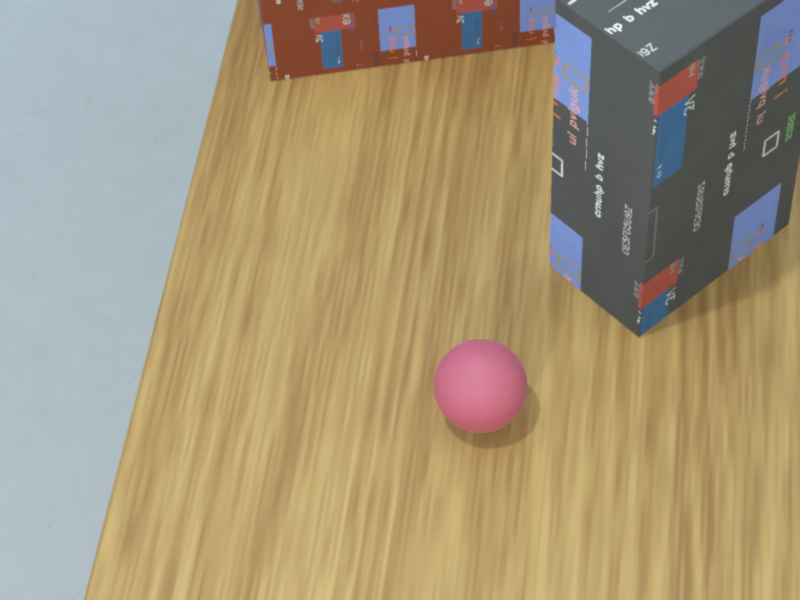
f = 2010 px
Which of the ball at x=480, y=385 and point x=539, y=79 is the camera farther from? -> Point x=539, y=79.
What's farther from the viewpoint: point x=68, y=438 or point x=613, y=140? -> Point x=68, y=438.
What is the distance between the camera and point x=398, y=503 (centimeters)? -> 83.9 cm.
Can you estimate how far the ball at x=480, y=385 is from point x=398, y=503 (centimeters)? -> 6.1 cm.
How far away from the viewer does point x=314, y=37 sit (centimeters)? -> 98.3 cm.
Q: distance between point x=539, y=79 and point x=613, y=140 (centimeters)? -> 18.5 cm.
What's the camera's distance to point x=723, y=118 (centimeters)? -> 82.1 cm.
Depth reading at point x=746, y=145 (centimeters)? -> 85.0 cm.
